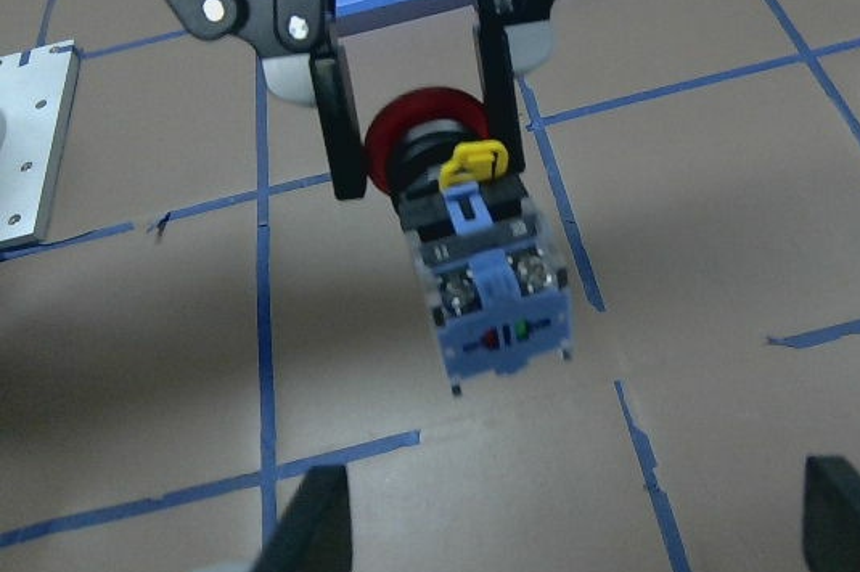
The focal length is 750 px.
- need to line the fingers up with the button at (481, 291), which way, left or right?
= left
- Along the approach axis, how far is the button at (481, 291) ahead of the jaws? Measure in m. Digits only.
= 0.023
- how far up or down should you move the gripper, in its own frame, to line up on the button at (481, 291)? Measure in m. Digits only. Use signs: + is down.
= -0.036
